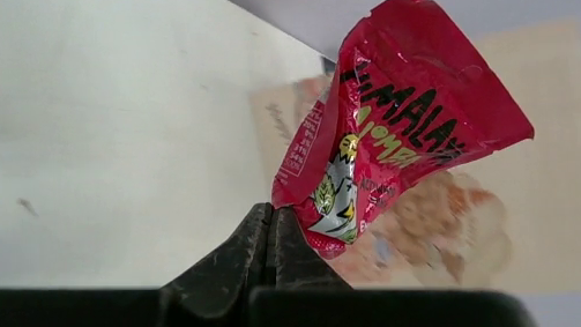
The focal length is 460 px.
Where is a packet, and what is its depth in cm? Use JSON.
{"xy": [415, 105], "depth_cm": 15.1}
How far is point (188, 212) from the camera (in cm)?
31.9
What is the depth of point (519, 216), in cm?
34.9
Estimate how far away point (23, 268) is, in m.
0.20
